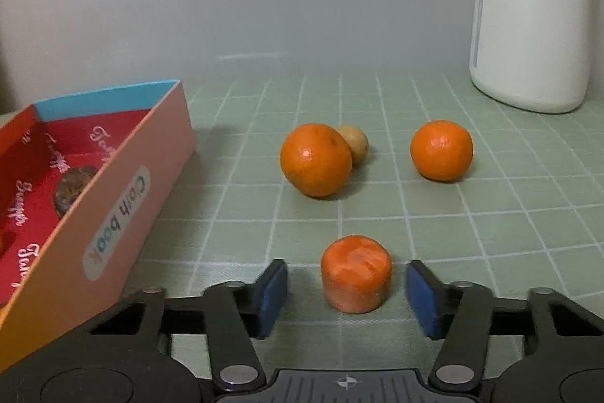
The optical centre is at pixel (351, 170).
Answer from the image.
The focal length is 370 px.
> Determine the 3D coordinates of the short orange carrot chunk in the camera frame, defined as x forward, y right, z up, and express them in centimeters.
(14.1, 0.3, -4.0)
